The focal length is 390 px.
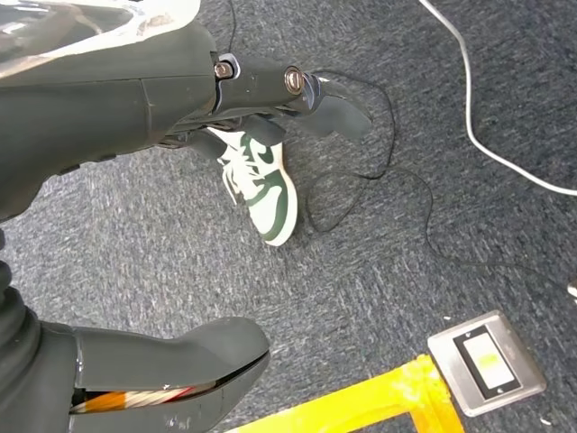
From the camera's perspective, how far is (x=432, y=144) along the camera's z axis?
733mm

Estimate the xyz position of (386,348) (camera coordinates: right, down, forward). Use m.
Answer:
(0.156, 0.212, 0.629)

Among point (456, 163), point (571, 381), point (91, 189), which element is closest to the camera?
point (571, 381)

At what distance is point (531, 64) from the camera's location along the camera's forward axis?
750 mm

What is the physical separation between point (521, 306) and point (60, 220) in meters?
0.944

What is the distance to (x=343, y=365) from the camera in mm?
636

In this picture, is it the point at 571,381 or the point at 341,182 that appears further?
the point at 341,182

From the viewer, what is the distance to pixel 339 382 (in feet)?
2.066

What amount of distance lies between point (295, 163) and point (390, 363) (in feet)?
1.331

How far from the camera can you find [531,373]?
56.8cm

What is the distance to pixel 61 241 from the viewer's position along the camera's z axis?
868 mm

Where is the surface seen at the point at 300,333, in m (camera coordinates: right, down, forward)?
(0.020, 0.202, 0.671)

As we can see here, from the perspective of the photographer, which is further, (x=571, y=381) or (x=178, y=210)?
(x=178, y=210)

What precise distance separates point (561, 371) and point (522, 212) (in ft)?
0.793

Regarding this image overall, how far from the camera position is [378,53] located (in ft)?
2.762

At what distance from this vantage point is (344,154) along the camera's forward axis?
0.769 m

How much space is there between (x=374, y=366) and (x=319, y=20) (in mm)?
762
